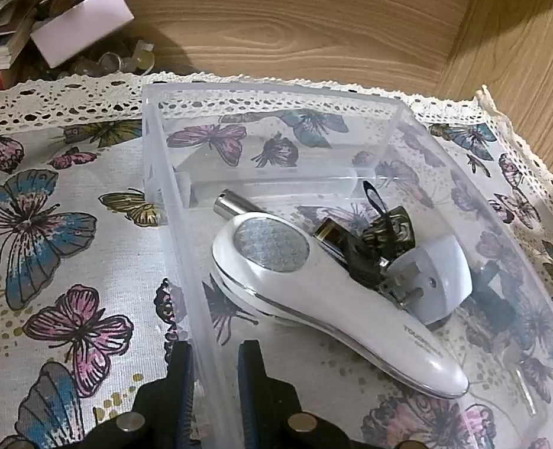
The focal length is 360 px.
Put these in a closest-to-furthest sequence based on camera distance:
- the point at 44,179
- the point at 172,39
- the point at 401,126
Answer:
the point at 44,179, the point at 401,126, the point at 172,39

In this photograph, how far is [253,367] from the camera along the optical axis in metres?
0.097

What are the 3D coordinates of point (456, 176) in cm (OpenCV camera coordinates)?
(10.0, -2.8, 18.3)

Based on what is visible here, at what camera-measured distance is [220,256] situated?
15.4cm

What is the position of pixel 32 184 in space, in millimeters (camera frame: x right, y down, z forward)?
(-147, -28, 186)

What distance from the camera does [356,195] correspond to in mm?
253

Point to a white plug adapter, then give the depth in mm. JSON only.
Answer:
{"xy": [436, 282], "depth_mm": 158}

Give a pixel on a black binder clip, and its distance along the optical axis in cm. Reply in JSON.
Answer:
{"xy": [386, 231], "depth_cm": 19.8}

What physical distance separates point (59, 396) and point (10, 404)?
0.024 metres

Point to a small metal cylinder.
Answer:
[232,205]

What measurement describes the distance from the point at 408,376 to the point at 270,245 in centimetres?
8.8

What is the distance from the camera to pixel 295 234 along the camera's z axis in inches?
6.45

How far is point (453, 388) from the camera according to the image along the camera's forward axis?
0.499 ft

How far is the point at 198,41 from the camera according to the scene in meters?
0.320

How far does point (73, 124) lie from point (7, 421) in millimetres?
190

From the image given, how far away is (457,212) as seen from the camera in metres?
0.187

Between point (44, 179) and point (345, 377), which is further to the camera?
point (44, 179)

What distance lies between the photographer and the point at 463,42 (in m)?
0.412

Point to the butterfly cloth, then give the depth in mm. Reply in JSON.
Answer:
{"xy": [28, 258], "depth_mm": 157}

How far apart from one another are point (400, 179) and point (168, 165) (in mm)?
160
